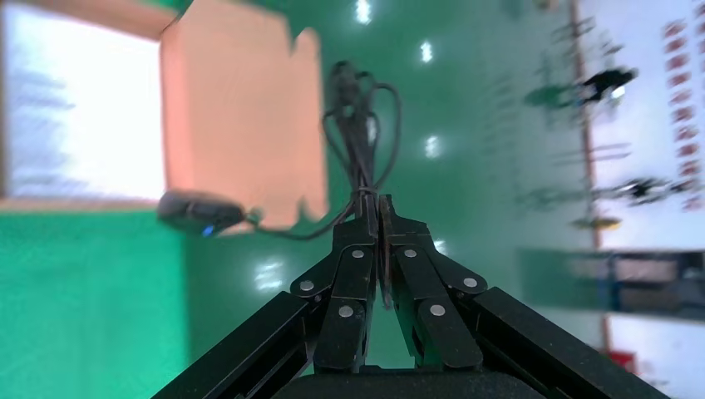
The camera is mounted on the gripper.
the spot at pixel (2, 274) depth estimate - 35cm
the spot at pixel (110, 157) depth from viewpoint - 41cm
depth gap the spot at pixel (624, 173) vs the spot at pixel (353, 255) - 359cm
the spot at pixel (109, 244) z-depth - 41cm
closer one (the spot at pixel (120, 312), the spot at pixel (5, 266)) - The spot at pixel (5, 266)
